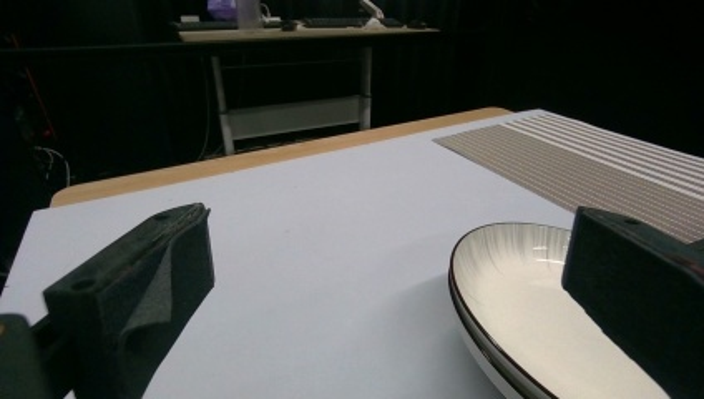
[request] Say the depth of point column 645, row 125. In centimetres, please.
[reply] 81.1 cm
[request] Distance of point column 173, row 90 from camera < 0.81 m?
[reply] nope
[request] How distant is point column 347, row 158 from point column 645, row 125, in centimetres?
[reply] 74.8 cm
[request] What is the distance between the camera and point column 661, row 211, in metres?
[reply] 0.384 m
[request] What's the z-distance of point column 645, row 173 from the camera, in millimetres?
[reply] 459 mm
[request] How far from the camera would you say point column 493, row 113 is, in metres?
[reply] 0.735 m
